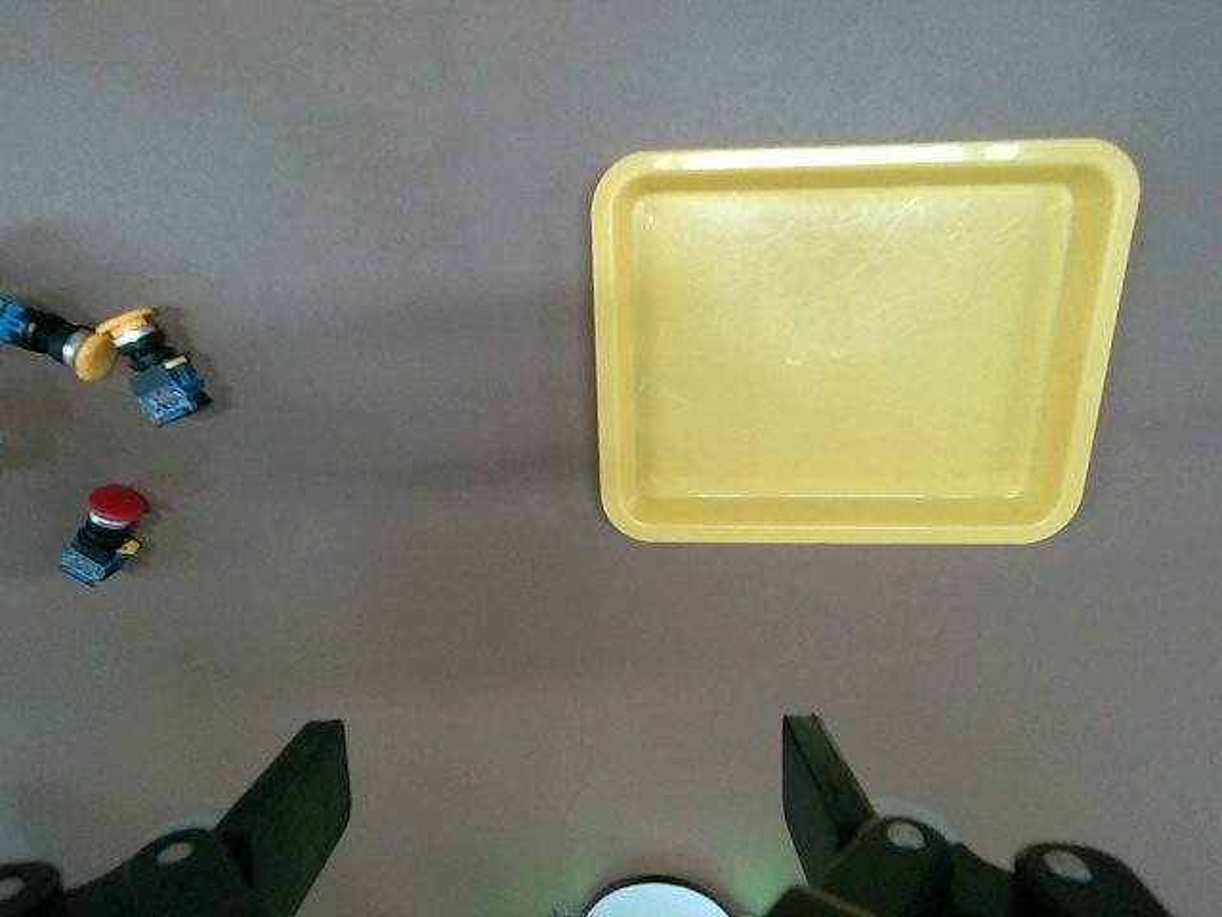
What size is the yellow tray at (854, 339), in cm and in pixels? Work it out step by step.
True span ≈ 33.0 cm
Edges: (596, 341), (1110, 341)
Apparent span = 1110 - 596 = 514 px
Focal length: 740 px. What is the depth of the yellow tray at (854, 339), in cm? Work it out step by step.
Distance from the camera = focal length * true span / apparent span = 740 * 33.0 / 514 = 47.5 cm
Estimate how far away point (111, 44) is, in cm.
47.7
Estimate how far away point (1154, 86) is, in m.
0.442
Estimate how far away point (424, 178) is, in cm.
49.1
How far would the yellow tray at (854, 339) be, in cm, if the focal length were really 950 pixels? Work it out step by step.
Distance from the camera = focal length * true span / apparent span = 950 * 33.0 / 514 = 61.0 cm
